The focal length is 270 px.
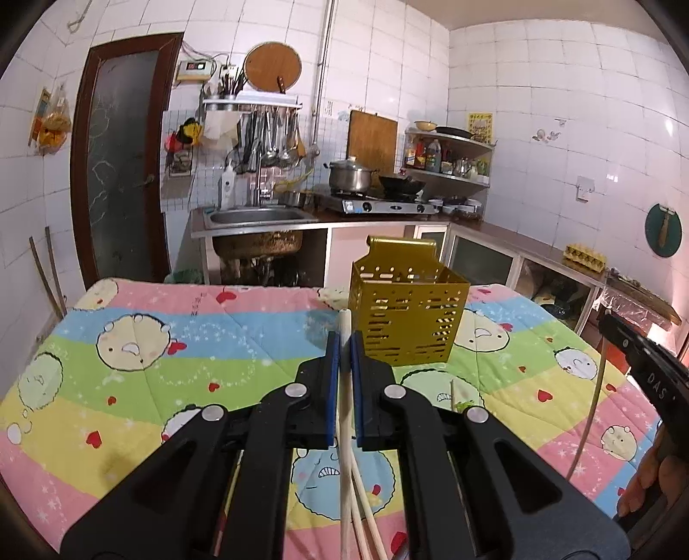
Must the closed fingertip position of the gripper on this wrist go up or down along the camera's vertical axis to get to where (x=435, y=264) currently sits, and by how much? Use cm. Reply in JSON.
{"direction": "up", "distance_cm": 5.0}

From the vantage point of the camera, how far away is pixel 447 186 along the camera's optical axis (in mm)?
2226

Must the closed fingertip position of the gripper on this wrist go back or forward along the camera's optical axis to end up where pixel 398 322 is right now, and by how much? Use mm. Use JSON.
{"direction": "forward", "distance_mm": 202}

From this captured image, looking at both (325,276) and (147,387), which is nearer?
(147,387)

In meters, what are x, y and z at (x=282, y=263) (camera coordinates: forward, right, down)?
(1.603, -0.379, -0.068)

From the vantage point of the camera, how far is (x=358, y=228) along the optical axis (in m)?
1.359

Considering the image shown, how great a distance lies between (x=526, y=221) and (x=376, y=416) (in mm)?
2170

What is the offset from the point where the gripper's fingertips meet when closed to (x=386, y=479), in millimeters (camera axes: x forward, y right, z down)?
(64, 41, 159)

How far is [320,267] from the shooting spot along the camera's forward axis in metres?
1.349

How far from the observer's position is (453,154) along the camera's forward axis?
1.975 meters

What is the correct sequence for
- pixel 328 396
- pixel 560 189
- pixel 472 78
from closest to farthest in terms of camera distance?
pixel 328 396 < pixel 560 189 < pixel 472 78

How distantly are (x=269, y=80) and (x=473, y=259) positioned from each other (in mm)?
1697

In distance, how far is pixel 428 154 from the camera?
1928mm

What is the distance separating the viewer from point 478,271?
5.103 ft

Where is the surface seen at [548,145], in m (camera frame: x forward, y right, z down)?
(1.356, 1.513, -0.954)

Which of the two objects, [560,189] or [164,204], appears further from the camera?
[560,189]

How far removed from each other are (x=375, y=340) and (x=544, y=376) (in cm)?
29.2

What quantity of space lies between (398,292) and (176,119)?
5.069 ft

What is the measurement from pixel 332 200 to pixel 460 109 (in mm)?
1686

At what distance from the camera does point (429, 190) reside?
7.264ft

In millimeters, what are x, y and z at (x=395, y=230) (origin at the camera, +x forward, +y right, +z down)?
(1510, 299, -253)

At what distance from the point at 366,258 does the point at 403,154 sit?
1.921 metres

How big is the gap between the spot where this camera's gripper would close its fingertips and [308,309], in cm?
33.9

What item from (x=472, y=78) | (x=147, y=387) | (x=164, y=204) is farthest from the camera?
(x=472, y=78)

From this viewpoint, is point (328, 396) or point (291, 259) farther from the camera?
point (291, 259)

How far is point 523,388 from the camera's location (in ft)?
0.982

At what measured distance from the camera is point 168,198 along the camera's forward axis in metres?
1.242
